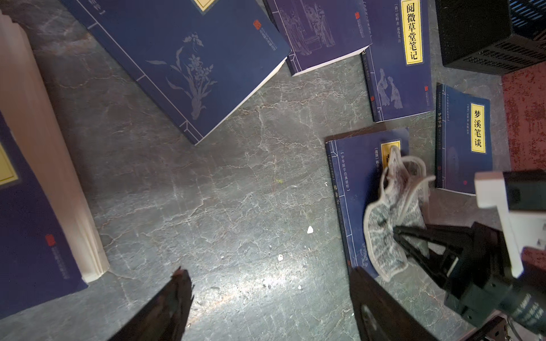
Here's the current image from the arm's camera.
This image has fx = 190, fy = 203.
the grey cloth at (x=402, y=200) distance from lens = 0.25 m
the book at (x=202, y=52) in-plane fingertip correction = left: 0.07 m, up: 0.10 m
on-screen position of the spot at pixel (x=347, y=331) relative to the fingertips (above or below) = below
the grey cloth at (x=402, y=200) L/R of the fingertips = right
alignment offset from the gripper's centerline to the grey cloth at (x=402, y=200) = right: 0.17 m, down: 0.06 m
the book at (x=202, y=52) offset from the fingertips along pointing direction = 0.15 m
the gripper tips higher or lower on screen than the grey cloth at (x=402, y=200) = lower
